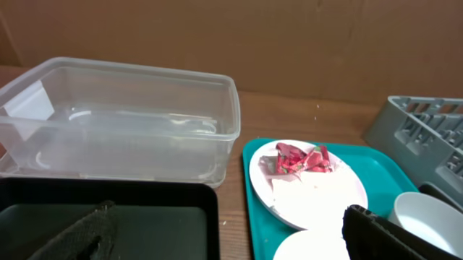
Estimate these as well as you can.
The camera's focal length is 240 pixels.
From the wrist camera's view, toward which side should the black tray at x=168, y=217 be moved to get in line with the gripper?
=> right
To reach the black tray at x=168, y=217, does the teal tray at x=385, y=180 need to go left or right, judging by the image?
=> left
